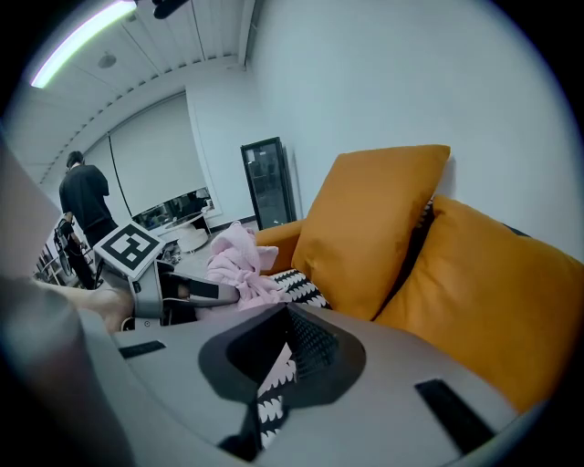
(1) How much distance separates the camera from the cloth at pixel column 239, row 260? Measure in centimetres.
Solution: About 22.8 centimetres.
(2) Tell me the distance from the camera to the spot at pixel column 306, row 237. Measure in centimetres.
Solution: About 44.5 centimetres.
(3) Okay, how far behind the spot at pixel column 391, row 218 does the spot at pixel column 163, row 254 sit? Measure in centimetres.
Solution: About 133.7 centimetres.
